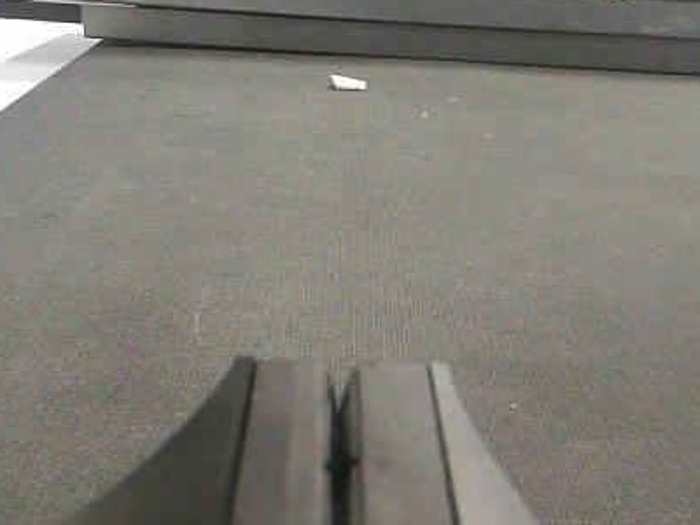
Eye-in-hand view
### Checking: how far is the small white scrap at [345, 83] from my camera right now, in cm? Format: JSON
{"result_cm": 84.5}

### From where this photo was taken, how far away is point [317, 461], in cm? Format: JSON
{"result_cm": 9.1}

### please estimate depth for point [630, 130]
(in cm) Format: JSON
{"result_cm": 77.4}

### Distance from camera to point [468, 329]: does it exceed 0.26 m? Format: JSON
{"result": true}

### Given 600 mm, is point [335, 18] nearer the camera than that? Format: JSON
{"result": false}

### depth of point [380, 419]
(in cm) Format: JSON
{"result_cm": 10.0}

